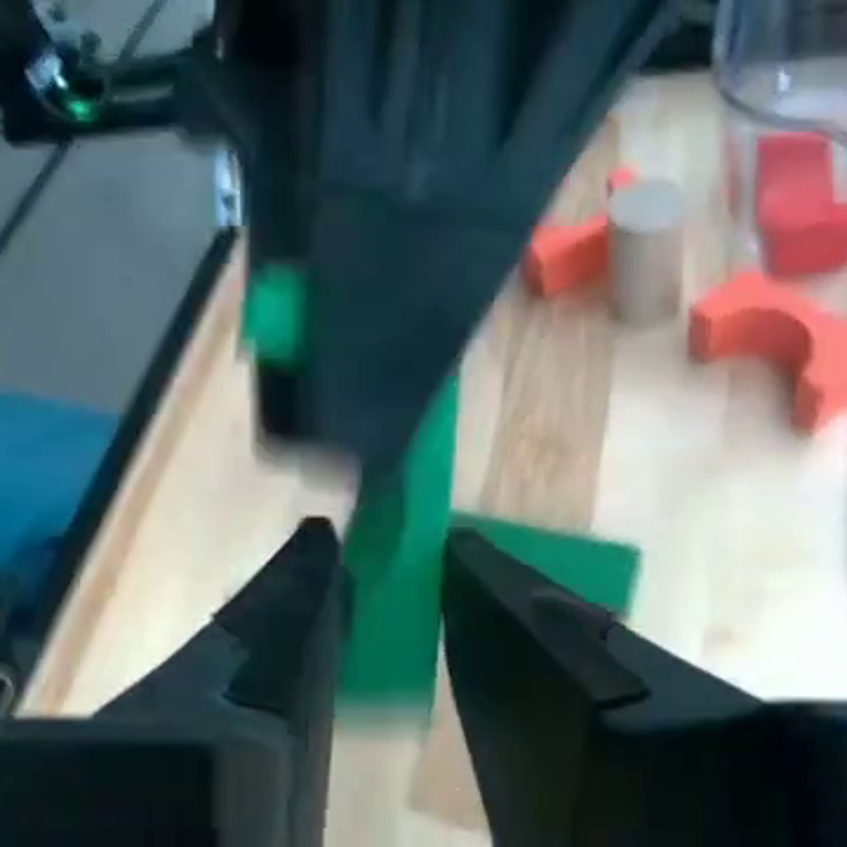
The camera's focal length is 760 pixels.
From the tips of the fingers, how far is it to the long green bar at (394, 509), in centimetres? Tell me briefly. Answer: The long green bar at (394, 509) is 1.3 centimetres away.
